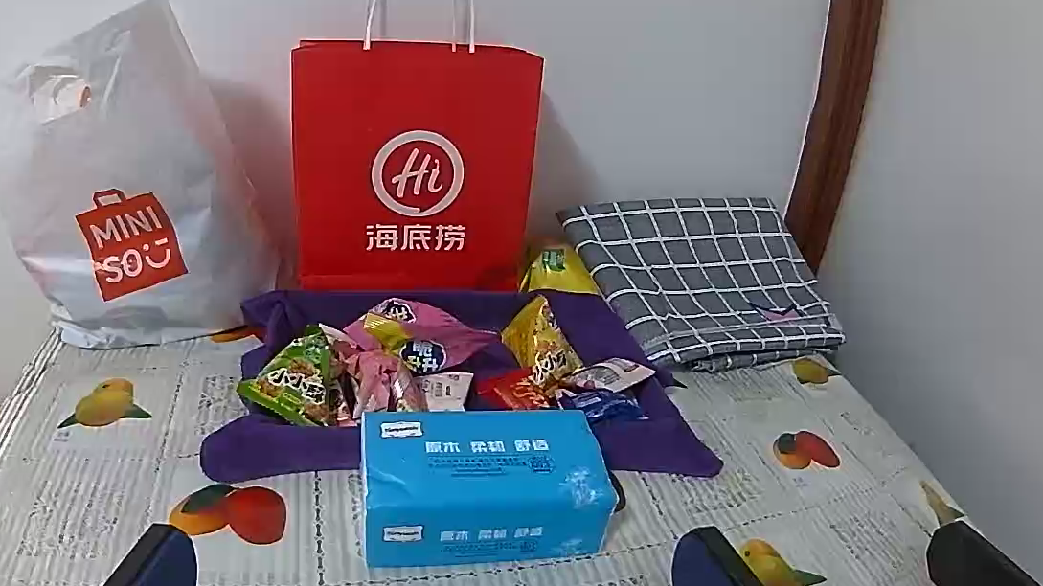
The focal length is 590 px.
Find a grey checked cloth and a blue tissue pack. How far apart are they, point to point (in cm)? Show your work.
Grey checked cloth: pixel (713, 284), depth ≈ 63.6 cm
Blue tissue pack: pixel (457, 487), depth ≈ 34.0 cm
Gap across the image ≈ 35.5 cm
Depth gap = 63.6 - 34.0 = 29.6 cm
Total distance = √(gap across the image² + depth gap²) = √(35.5² + 29.6²) = 46.2 cm
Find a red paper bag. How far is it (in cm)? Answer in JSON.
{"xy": [415, 138], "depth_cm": 50.4}
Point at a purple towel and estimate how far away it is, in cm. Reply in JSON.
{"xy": [255, 444], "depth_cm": 39.7}
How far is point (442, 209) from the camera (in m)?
0.55
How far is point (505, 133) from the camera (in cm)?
51.6
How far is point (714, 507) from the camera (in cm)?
41.4
